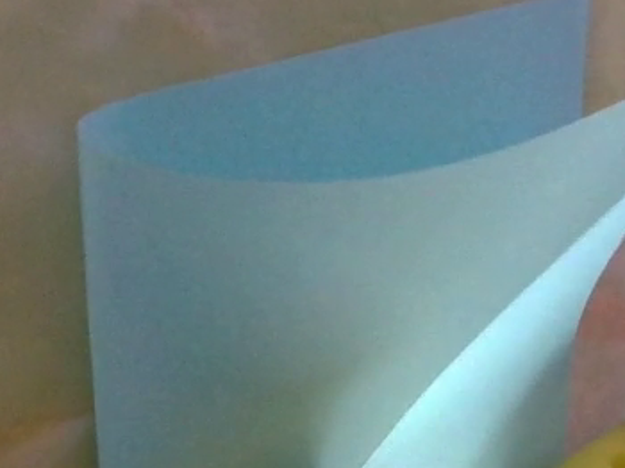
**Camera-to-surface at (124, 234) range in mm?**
65

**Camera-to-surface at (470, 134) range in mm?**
100

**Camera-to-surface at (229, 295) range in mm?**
74

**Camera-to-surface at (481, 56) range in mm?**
99

